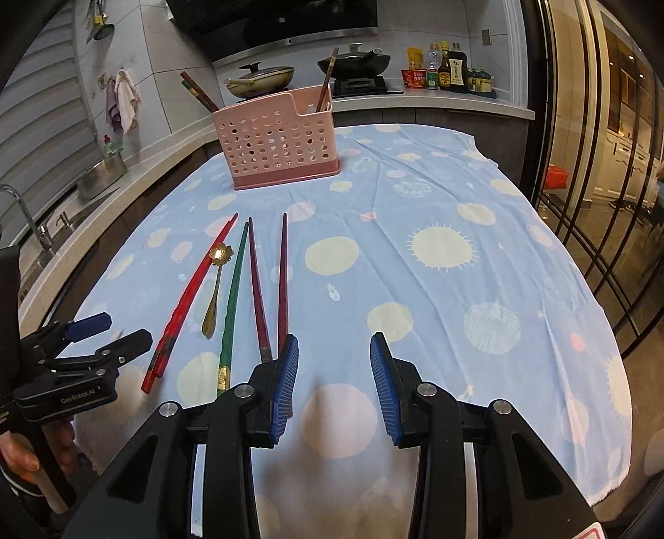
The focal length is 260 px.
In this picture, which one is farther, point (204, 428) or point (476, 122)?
point (476, 122)

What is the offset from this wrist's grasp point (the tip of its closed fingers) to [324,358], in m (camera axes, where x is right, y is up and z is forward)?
(-0.008, -0.018, 0.041)

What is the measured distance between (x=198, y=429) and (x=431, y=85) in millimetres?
1408

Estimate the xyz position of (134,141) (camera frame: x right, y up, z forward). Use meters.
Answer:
(-0.877, 0.606, 0.754)

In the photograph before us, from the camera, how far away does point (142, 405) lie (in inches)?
5.91

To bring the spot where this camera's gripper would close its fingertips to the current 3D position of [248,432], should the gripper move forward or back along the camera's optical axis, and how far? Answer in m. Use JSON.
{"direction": "back", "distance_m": 0.066}

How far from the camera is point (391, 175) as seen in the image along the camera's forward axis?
353 mm

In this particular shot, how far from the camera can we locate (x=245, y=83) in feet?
2.56

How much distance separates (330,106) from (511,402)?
42.4 centimetres

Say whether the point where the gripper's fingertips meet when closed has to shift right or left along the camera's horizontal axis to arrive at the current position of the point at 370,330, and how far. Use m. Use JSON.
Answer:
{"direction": "right", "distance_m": 0.026}

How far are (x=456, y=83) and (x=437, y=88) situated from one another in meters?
0.12

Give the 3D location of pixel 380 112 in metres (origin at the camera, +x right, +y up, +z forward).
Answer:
(0.162, 0.573, 0.745)

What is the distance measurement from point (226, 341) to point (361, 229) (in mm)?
172

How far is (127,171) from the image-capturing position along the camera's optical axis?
2.483 ft

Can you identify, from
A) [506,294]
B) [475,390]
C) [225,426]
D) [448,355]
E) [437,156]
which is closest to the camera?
[225,426]

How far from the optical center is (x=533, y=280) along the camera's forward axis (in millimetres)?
186

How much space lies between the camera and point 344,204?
30.7 centimetres

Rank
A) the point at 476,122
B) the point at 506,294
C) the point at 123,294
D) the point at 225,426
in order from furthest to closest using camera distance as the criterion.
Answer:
1. the point at 476,122
2. the point at 123,294
3. the point at 506,294
4. the point at 225,426

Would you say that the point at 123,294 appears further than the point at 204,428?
Yes

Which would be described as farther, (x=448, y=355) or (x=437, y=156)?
(x=437, y=156)

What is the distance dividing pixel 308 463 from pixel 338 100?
93.0cm

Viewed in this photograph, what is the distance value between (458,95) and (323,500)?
46.99 inches

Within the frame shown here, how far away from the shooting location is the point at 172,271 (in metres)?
0.27

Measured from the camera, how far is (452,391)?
5.45 inches

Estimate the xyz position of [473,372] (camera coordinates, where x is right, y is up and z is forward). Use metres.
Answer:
(0.092, -0.062, 0.144)

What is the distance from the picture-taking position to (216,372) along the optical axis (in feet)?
0.56

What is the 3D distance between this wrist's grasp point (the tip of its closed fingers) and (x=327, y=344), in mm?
50
